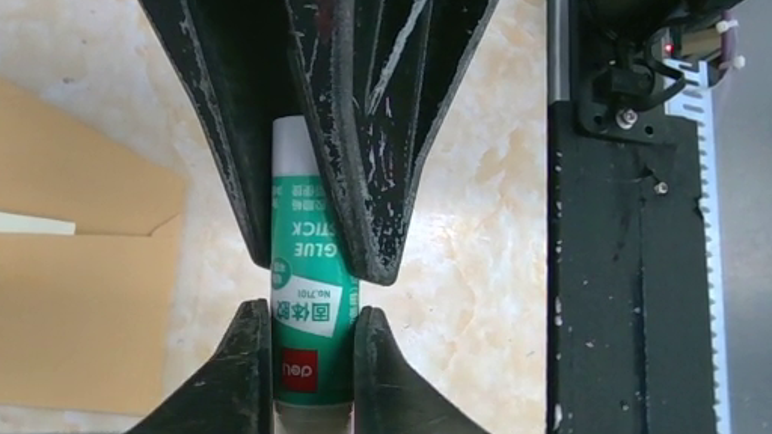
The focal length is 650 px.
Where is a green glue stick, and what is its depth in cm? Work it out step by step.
Pixel: (312, 281)
Endpoints: (272, 292), (358, 292)
Size in pixels = 358 - 272 = 86 px
Actual size: about 1.8 cm
Distance from the camera = focal length * actual size / size in pixels = 650 * 1.8 / 86 = 13.6 cm
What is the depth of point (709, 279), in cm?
44.1
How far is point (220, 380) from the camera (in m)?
0.097
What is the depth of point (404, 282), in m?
0.389
